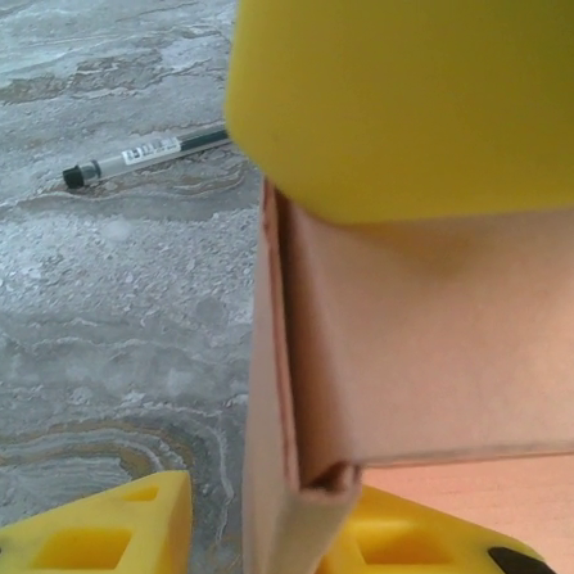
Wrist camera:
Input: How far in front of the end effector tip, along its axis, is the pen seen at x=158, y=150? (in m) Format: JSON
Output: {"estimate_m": 0.161}
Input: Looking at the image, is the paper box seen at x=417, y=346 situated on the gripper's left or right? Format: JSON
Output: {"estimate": "right"}
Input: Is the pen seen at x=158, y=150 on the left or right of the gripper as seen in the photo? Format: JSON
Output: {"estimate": "left"}
